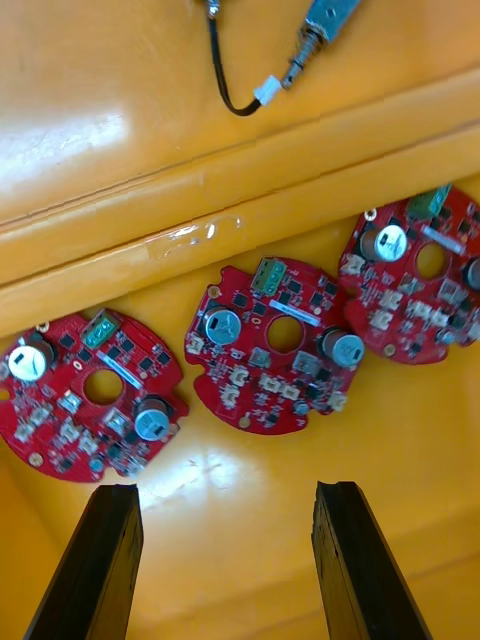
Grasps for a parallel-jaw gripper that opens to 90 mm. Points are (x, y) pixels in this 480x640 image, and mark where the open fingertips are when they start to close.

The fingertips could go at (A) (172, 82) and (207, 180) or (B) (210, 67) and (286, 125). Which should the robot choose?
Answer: B

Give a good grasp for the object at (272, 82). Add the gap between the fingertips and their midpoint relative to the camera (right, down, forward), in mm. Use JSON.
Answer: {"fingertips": [[195, 66], [286, 147]], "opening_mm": 48, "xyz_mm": [5, -83, 161]}

